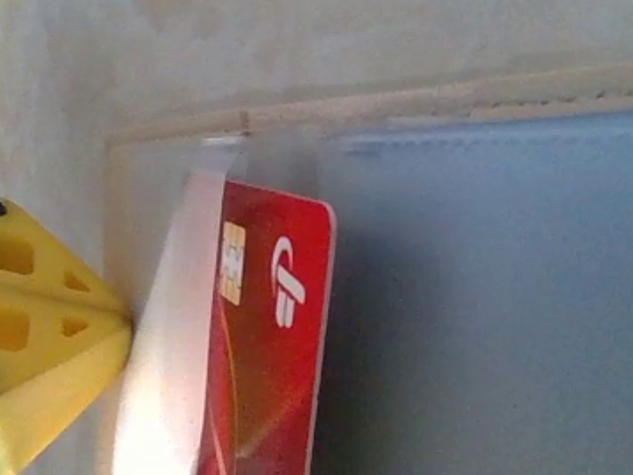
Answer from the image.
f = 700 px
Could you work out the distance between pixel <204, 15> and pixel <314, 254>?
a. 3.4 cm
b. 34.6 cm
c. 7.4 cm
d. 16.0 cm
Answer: c.
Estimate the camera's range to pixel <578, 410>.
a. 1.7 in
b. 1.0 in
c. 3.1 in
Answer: c.
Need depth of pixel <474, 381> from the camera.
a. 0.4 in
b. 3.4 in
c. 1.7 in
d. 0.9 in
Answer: b.
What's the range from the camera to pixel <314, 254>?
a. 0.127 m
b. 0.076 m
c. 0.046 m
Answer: b.
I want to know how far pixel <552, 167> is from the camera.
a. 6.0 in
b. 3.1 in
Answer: b.
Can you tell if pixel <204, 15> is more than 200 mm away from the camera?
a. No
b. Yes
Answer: a.
